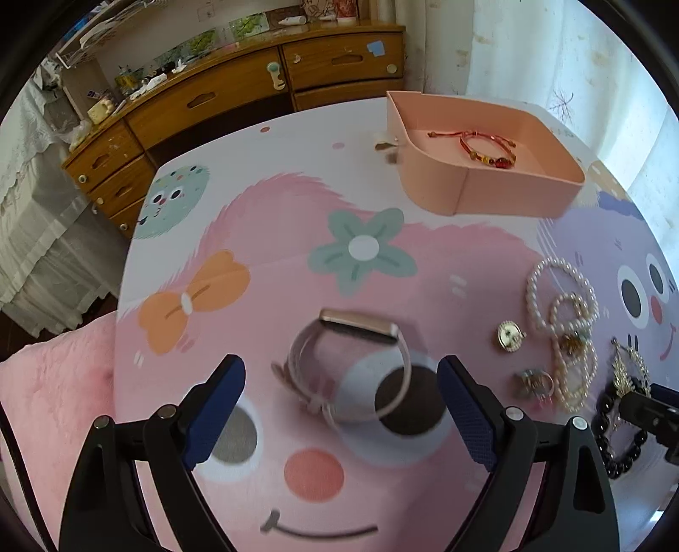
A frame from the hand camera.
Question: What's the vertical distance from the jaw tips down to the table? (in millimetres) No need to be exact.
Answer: 18 millimeters.

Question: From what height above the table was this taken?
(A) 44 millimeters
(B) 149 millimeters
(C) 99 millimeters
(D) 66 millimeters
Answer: B

